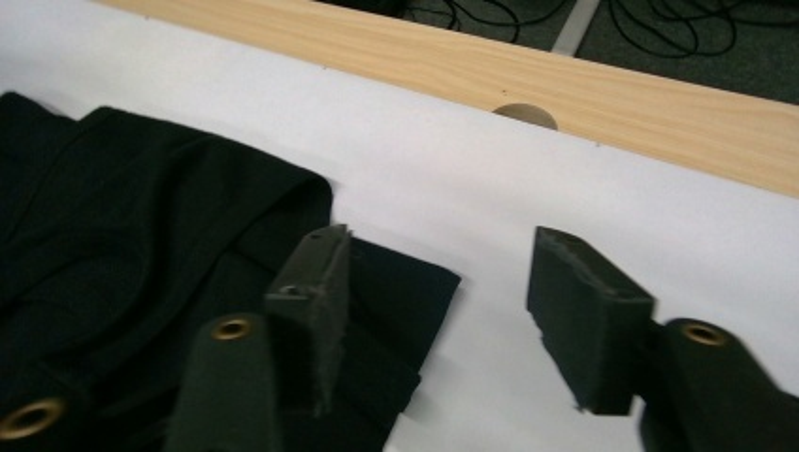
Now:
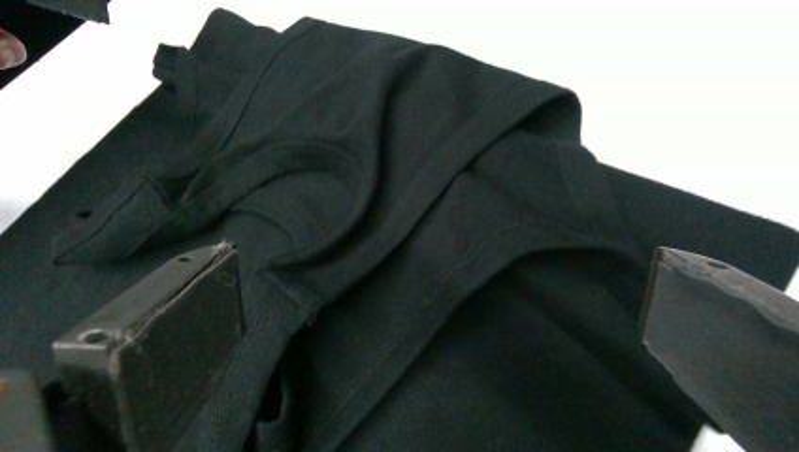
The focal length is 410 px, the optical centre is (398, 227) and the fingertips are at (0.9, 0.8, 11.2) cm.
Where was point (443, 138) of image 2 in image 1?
[212, 223]
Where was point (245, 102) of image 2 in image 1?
[33, 194]
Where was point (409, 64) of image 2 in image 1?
[187, 158]
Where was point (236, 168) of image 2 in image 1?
[23, 260]
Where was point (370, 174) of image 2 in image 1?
[148, 258]
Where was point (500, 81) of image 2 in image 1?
[262, 171]
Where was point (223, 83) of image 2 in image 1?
[10, 174]
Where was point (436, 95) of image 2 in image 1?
[208, 185]
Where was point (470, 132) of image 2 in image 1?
[233, 216]
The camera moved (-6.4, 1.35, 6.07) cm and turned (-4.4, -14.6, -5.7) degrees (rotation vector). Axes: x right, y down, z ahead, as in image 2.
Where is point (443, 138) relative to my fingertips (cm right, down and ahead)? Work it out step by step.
Match in image 1: (212, 223)
Lens distortion: small
Without the rotation = (212, 223) rotated by (4.4, 14.6, 5.7) degrees = (329, 181)
Parallax in x = 329 - 443 = -114 px
Pixels from centre = 329 - 398 = -69 px
Depth = (focal length * move right - pixels from centre * move ahead) / parallax = (410 * (-6.4) - (-69) * 6.07) / (-114) = (-2624 - (-418.83)) / (-114) = -2205.17 / (-114) = 19.3 cm
Right of the camera = (x - centre x) * depth / focal length = (443 - 398) * 19.3 / 410 = 2.1 cm
Down from the camera = (y - centre y) * depth / focal length = (138 - 227) * 19.3 / 410 = -4.2 cm
From the fingertips = (right, down, depth) - fingertips = (2.1, -4.2, 19.3) - (0.9, 0.8, 11.2) = (1.2, -5.0, 8.1) cm
Would closing now pinch that exact spot? no
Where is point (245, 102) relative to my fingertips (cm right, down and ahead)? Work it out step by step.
Match in image 1: (33, 194)
Lens distortion: small
Without the rotation = (33, 194) rotated by (4.4, 14.6, 5.7) degrees = (191, 144)
Parallax in x = 191 - 245 = -54 px
Pixels from centre = 191 - 398 = -207 px
Depth = (focal length * move right - pixels from centre * move ahead) / parallax = (410 * (-6.4) - (-207) * 6.07) / (-54) = (-2624 - (-1256.49)) / (-54) = -1367.51 / (-54) = 25.3 cm
Right of the camera = (x - centre x) * depth / focal length = (245 - 398) * 25.3 / 410 = -9.4 cm
Down from the camera = (y - centre y) * depth / focal length = (102 - 227) * 25.3 / 410 = -7.7 cm
From the fingertips = (right, down, depth) - fingertips = (-9.4, -7.7, 25.3) - (0.9, 0.8, 11.2) = (-10.3, -8.5, 14.1) cm
Would closing now pinch that exact spot? no
